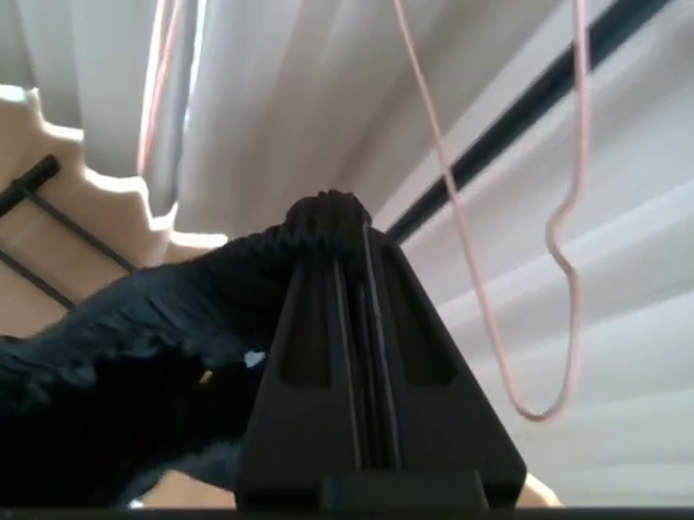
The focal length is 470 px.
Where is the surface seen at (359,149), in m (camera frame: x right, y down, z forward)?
(0.021, -0.190, 0.814)

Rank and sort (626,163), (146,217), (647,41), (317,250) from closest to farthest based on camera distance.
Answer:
(317,250), (647,41), (626,163), (146,217)

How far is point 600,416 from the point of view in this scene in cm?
100.0

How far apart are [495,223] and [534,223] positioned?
6.2 centimetres

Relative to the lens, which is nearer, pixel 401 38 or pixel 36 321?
pixel 401 38

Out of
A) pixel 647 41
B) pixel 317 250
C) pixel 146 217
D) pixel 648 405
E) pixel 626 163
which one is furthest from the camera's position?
pixel 146 217

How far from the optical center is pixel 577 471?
1.23m

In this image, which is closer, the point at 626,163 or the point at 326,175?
the point at 626,163

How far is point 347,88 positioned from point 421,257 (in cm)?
36.4

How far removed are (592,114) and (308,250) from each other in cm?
56.8

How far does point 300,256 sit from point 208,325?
4.8 cm

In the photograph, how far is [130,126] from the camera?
1070mm

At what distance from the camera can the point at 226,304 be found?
0.452 ft

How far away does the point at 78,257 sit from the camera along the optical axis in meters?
1.16

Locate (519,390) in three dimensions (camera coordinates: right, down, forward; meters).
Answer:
(0.372, 0.283, 1.045)

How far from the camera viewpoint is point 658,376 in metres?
0.82

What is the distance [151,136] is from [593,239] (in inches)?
34.92

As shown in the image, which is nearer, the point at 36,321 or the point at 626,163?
the point at 626,163

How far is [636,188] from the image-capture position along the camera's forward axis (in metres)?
0.58

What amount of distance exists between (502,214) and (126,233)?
3.159 feet

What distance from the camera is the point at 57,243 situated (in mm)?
1149

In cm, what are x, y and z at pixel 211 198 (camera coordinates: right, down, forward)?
(-32.1, -14.6, 110.4)

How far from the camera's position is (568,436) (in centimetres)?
112.6
